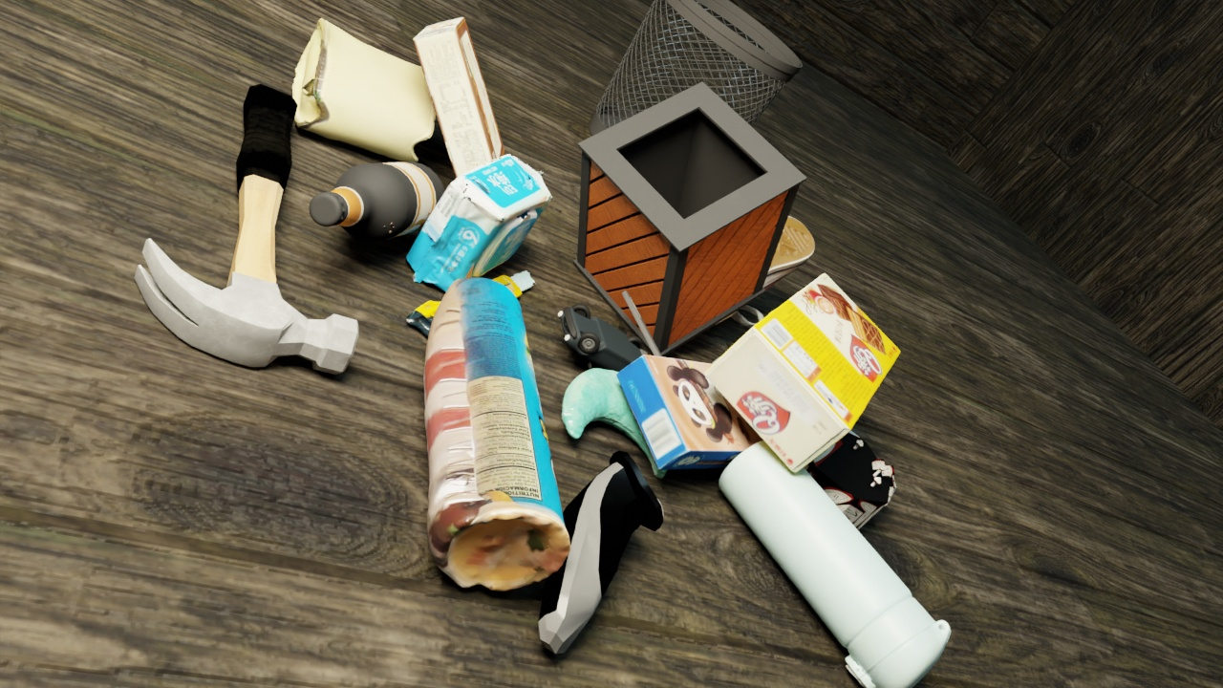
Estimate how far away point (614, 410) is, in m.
0.689
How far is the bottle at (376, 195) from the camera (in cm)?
67.5
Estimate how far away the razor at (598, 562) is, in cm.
55.6
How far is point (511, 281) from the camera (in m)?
0.733
